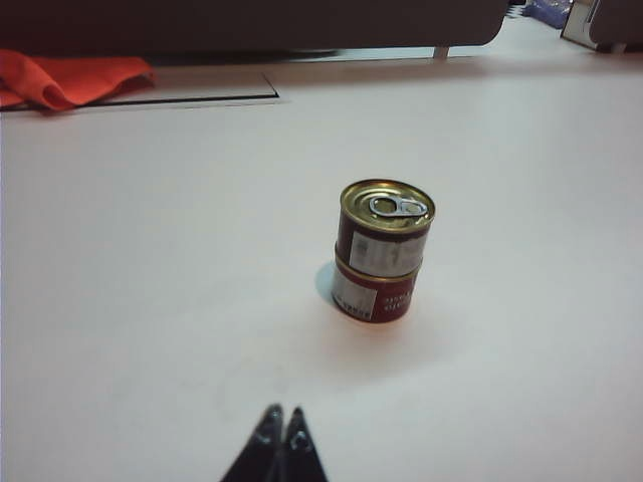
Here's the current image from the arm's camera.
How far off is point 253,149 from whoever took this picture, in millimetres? 458 millimetres.
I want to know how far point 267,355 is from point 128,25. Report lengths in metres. 0.523 metres.
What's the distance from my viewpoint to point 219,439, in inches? 8.5 inches.
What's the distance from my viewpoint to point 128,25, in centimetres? 58.5 centimetres.
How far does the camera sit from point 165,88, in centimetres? 57.1 centimetres.
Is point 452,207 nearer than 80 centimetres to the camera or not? Yes.
